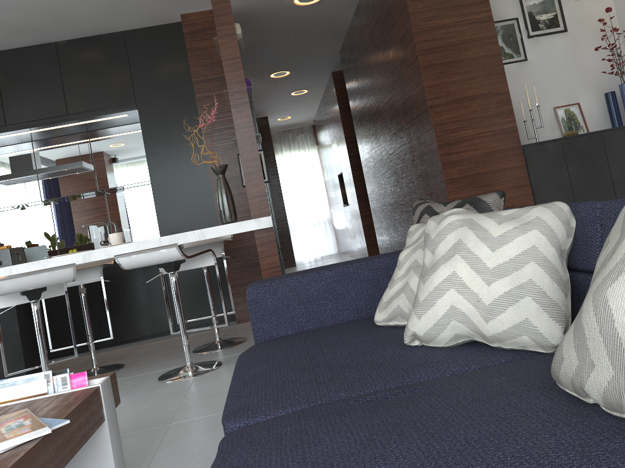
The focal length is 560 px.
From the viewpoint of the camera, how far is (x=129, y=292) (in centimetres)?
456

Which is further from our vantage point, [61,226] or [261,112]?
[261,112]

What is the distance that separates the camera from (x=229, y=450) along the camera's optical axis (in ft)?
3.60

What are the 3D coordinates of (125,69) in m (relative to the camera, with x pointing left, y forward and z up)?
(1.56, 4.54, 1.37)

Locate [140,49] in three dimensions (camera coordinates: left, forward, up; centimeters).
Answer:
(143, 455, 154)

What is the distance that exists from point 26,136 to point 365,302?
3908 mm

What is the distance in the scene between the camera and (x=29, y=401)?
164cm

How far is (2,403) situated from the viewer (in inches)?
65.7

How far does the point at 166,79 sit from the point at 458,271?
12.5ft

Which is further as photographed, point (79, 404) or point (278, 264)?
point (278, 264)

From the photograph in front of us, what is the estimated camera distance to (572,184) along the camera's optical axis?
369 centimetres

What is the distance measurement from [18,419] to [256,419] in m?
0.61

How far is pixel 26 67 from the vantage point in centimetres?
448

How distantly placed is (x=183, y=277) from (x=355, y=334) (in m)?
3.10

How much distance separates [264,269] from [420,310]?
1764mm

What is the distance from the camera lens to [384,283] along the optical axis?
6.94ft

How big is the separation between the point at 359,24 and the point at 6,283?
371 cm

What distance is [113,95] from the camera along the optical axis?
4537 millimetres

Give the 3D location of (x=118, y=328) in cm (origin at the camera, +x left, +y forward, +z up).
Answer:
(155, 456, -75)

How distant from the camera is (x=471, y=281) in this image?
137 cm

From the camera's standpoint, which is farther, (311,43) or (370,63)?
(311,43)

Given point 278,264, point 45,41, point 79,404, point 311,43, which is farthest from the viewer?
point 311,43

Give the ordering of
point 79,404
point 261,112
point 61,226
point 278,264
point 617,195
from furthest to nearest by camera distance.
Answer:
point 261,112 > point 61,226 > point 617,195 > point 278,264 > point 79,404
